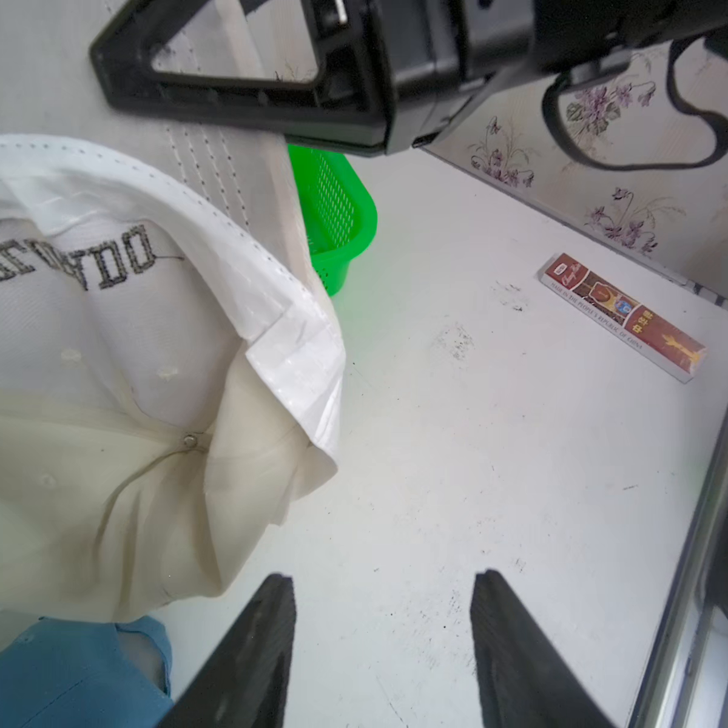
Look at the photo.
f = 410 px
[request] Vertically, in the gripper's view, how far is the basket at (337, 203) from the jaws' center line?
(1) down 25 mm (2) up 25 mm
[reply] 2
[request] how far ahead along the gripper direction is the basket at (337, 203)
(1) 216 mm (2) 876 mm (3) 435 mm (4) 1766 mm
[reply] 3
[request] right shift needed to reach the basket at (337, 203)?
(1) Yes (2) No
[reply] 2
